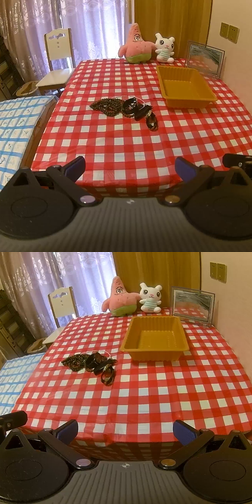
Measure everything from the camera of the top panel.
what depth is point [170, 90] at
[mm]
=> Around 588 millimeters.
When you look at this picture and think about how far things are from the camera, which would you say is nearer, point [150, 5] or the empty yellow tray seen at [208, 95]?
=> The empty yellow tray seen at [208, 95] is closer.
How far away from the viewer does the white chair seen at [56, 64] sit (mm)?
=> Roughly 1614 millimeters from the viewpoint.
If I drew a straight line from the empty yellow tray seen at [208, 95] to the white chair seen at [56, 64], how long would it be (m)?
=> Around 1.804 meters.
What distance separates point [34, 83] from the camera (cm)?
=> Somewhere near 172.3 centimeters.
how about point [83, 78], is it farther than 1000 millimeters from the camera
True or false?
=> false
